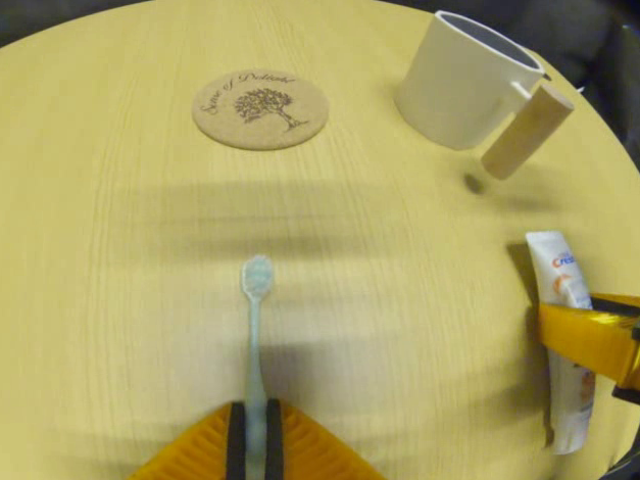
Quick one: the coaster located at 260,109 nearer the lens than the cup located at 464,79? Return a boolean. False
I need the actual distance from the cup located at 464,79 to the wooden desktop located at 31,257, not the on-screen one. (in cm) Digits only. 29.9
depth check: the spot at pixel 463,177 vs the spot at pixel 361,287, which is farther spot at pixel 463,177
